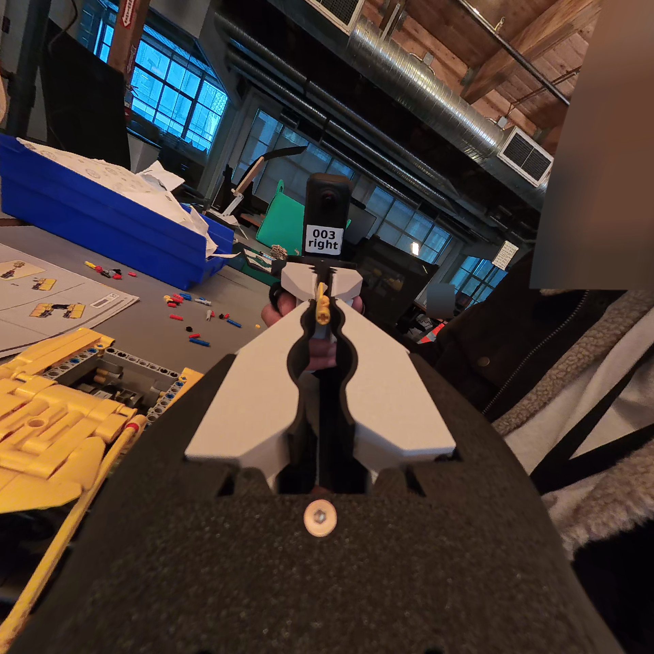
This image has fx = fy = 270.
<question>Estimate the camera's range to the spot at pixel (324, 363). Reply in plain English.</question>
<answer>Seen from the camera, the spot at pixel (324, 363) lies at a depth of 28.3 centimeters.</answer>
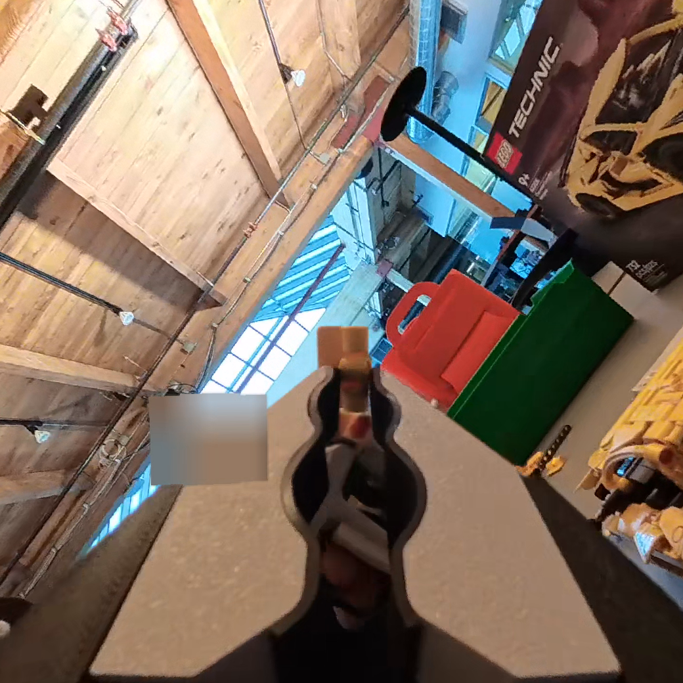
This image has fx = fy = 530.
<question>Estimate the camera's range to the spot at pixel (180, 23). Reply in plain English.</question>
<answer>Seen from the camera, the spot at pixel (180, 23) lies at a depth of 370.3 centimeters.</answer>
